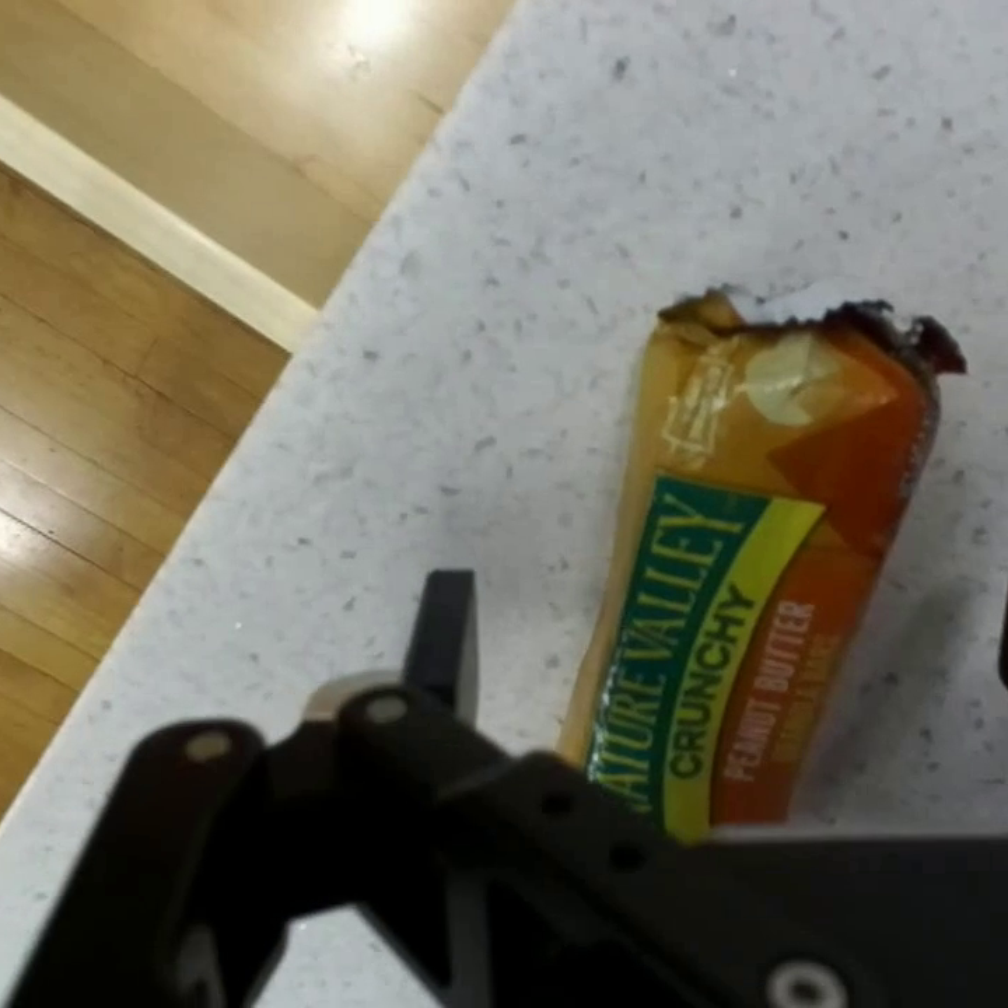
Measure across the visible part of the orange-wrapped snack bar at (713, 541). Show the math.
Actual size ≈ 4.0 cm
Edges: (621, 505), (865, 602)
Size in the image = √((865 - 621)² + (602 - 505)²) = 263 px
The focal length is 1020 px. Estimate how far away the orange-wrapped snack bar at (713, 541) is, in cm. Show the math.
Distance from the camera = focal length × actual size / size in the image = 1020 × 4.0 / 263 = 15.5 cm
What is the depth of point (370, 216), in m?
0.31
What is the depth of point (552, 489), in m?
0.17
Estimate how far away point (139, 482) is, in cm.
113.7
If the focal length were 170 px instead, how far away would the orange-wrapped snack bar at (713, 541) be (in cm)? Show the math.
Distance from the camera = focal length × actual size / size in the image = 170 × 4.0 / 263 = 2.6 cm
